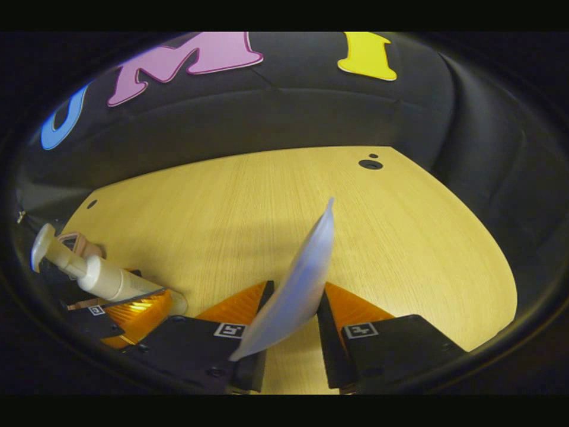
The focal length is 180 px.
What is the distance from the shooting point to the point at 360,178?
0.316 meters

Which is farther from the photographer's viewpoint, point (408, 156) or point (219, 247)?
point (408, 156)

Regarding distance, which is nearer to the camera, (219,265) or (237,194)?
(219,265)

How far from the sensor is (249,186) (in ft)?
1.035

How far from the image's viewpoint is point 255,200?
10.99 inches

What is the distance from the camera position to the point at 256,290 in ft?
0.406

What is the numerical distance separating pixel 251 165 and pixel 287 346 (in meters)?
0.381

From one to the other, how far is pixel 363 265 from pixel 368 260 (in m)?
0.011

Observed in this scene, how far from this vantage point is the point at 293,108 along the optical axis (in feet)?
1.184

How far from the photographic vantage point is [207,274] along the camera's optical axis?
18.5 cm

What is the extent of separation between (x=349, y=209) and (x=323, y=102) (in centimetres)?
32.2

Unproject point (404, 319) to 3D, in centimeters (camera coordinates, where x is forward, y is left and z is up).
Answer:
(6.1, -6.4, -6.2)

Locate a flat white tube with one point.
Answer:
[305,267]

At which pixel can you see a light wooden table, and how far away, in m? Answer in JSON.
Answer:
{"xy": [414, 237], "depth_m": 0.203}

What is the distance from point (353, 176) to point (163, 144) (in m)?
0.493

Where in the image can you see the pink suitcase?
(79, 241)

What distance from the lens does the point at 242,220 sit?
24.6cm

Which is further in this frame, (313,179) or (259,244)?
(313,179)

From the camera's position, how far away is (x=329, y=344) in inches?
2.33

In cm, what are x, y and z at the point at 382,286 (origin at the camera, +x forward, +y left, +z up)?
(15.8, -10.7, -8.8)
